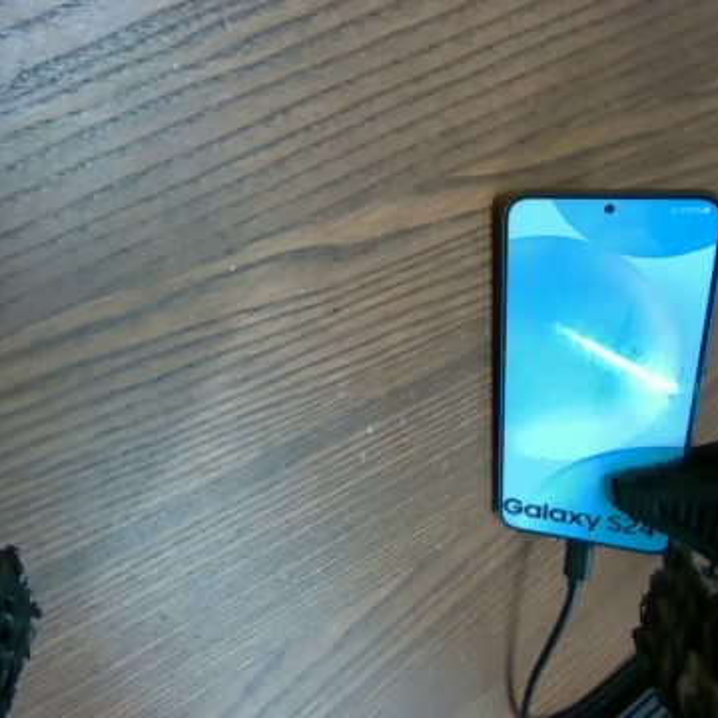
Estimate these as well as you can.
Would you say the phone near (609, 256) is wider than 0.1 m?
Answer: nope
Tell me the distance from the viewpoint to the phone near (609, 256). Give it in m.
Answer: About 0.237 m.
